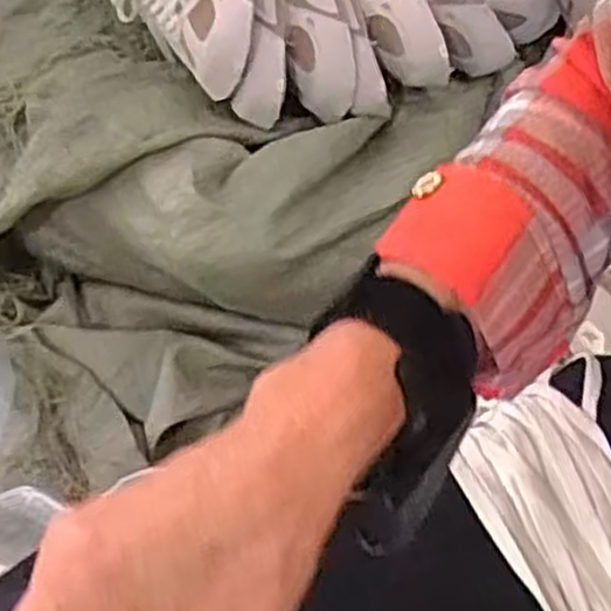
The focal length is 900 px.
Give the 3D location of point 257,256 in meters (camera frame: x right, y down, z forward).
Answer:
(-0.038, -0.041, 0.735)

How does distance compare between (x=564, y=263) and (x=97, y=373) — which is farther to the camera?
(x=97, y=373)

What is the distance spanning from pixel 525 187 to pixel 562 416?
0.465 feet

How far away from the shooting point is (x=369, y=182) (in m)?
0.78

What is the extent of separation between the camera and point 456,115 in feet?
2.68

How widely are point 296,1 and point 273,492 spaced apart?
610mm

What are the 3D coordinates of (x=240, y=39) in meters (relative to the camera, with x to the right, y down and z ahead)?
(-0.056, -0.228, 0.756)

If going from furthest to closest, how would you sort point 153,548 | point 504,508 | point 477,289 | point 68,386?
1. point 68,386
2. point 504,508
3. point 477,289
4. point 153,548

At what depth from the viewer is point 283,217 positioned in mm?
739

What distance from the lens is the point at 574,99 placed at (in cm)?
32.6

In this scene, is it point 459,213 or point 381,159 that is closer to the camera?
point 459,213

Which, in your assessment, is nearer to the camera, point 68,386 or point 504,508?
point 504,508

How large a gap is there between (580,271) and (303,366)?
114 millimetres

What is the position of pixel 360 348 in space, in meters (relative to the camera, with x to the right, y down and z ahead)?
(0.018, 0.013, 0.287)

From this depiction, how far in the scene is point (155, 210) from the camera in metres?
0.77

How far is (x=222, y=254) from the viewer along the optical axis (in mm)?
734

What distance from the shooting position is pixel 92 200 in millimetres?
826

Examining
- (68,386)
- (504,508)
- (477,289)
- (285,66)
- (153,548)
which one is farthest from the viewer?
(68,386)

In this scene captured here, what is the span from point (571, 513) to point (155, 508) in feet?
0.65

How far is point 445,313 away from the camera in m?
0.30

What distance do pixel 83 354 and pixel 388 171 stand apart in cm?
32.5

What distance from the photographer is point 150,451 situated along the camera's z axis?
0.81 meters

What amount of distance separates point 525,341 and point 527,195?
5.4 cm
